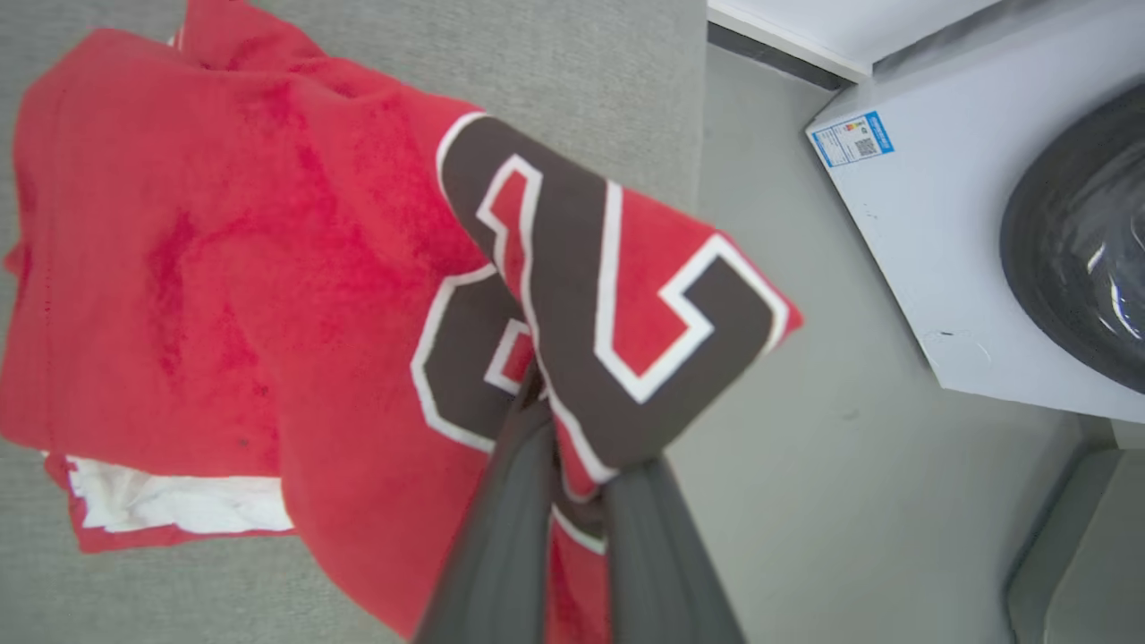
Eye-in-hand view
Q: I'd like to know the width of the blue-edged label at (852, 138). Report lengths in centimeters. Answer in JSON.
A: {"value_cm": 7.3}
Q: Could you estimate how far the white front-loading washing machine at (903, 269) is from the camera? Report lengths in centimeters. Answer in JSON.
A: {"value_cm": 79.8}
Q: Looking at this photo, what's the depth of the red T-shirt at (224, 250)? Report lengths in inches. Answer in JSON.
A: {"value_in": 5.2}
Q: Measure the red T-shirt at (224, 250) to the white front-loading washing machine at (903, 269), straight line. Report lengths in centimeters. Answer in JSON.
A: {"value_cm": 98.9}
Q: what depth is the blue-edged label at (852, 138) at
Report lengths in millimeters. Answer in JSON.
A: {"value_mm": 708}
